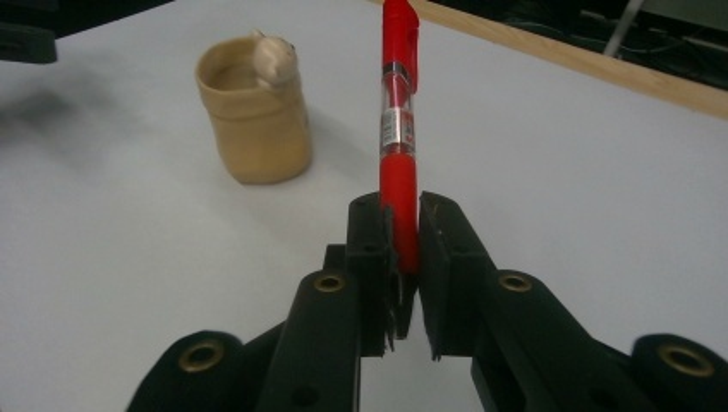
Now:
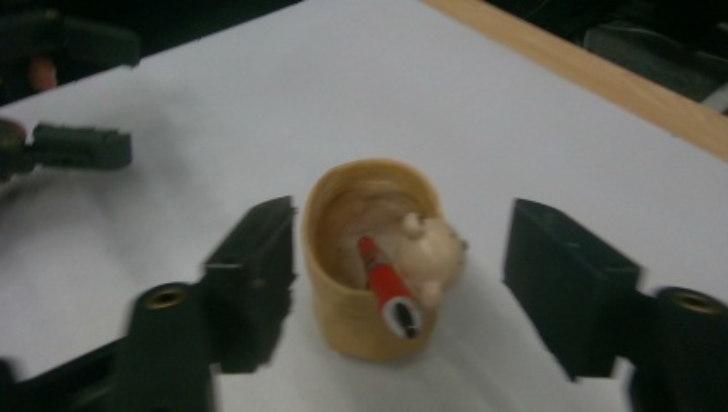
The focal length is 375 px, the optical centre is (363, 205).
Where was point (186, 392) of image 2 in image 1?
on the gripper
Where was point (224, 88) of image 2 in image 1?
[141, 48]
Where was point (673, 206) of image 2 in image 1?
[487, 81]
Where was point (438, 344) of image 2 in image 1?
[316, 171]
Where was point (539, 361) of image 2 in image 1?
hidden
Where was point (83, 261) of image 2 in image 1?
[27, 165]
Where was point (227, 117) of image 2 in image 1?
[145, 66]
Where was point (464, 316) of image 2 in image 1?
[335, 155]
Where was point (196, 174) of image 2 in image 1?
[122, 102]
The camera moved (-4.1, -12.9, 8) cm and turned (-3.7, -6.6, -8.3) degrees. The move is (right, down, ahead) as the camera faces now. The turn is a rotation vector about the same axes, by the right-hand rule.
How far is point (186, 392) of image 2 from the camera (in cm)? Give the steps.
Same point in image 1: it moves with the camera, so can't triangulate
Depth ≈ 4.7 cm
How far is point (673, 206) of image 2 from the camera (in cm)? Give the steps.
Same point in image 1: (487, 81)
Lens distortion: small
With the camera's turn undone = (487, 81) rotated by (3.7, 6.6, 8.3) degrees = (561, 71)
Disparity in y = 71 − 206 = -135 px
Pixels from centre = 71 − 205 = -134 px
Depth = (focal length × move down − pixels from centre × move ahead) ÷ disparity = (375 × (-12.9) − (-134) × 8) ÷ (-135) = (-4837.5 − (-1072)) ÷ (-135) = -3765.5 ÷ (-135) = 27.9 cm
